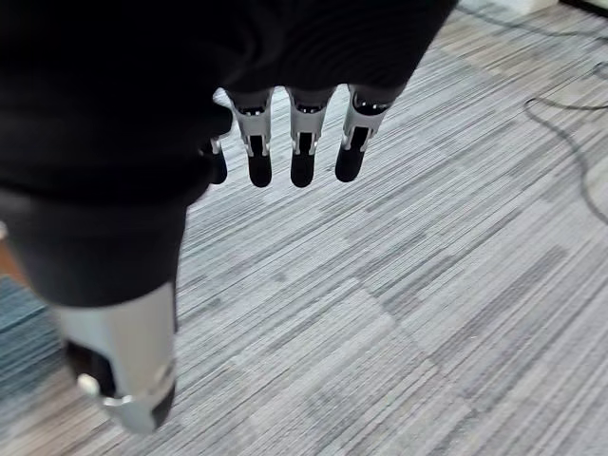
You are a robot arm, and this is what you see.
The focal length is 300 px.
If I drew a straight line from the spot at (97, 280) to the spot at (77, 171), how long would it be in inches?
approx. 1.6 in
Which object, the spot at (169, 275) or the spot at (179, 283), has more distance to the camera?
the spot at (179, 283)
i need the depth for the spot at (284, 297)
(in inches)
approx. 23.4 in
